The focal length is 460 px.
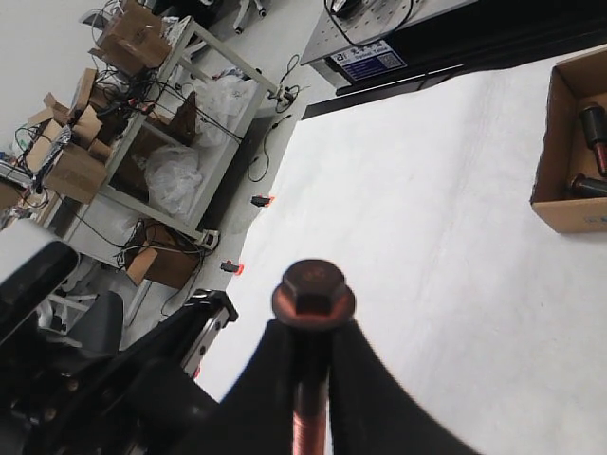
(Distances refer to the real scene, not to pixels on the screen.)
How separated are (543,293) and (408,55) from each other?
0.411 m

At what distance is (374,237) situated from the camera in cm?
55.5

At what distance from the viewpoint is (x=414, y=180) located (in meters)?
0.547

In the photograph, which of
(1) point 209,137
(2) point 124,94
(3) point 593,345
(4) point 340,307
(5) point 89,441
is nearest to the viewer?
(4) point 340,307

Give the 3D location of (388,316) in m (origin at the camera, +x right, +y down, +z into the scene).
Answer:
(0.083, 0.113, 0.488)

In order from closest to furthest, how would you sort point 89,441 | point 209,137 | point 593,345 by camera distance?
point 89,441, point 593,345, point 209,137

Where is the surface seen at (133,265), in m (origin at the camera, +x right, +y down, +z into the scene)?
(-0.853, 0.284, 2.281)

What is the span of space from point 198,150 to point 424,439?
8.709ft

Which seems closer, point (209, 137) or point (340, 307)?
point (340, 307)

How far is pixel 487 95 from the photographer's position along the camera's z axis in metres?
0.526

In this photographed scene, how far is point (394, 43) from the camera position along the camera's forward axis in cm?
66.0

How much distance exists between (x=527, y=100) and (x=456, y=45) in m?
0.168

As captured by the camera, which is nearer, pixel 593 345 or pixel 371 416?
pixel 371 416

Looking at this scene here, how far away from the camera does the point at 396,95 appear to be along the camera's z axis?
2.156ft

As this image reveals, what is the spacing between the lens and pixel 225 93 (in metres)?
2.570

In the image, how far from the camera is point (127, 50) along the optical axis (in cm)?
222.8

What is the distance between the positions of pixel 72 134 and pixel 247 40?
5.775 ft

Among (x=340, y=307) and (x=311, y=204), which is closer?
(x=340, y=307)

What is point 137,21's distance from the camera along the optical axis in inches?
85.84

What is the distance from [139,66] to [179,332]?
2397 millimetres

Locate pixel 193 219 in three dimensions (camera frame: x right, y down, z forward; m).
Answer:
(-0.576, 0.059, 2.346)

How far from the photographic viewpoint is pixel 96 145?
6.870ft

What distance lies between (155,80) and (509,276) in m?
2.122
